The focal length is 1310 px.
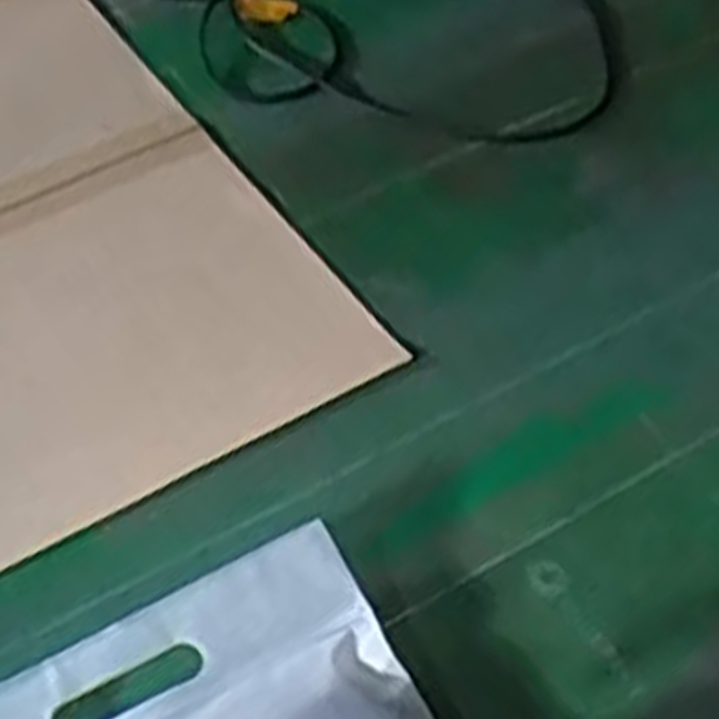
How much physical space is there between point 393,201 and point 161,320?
17.2 centimetres

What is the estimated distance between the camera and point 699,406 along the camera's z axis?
2.427ft

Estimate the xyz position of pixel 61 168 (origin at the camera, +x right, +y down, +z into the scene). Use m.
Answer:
(-0.198, -0.124, 0.892)

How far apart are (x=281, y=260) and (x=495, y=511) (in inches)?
8.85

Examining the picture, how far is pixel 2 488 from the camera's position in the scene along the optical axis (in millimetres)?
717

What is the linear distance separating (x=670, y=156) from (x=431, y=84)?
0.170 m

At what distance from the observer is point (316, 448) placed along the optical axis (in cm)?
72.8

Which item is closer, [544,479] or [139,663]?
[139,663]

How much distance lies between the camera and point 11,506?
0.710 m

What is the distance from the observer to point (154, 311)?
793 millimetres

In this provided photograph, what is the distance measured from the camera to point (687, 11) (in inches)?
38.44

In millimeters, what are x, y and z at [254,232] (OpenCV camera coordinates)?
(-66, -78, 837)

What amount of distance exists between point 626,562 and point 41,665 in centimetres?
29.9

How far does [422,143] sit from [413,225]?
80 mm

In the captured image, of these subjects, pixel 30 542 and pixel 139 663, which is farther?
pixel 30 542

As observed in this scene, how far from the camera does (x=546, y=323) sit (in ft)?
2.572

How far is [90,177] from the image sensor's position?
2.906 ft

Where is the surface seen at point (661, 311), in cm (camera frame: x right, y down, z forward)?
(18.0, -2.8, 79.2)

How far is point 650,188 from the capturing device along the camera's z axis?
0.881m

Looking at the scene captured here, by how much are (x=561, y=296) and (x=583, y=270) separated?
0.031 meters
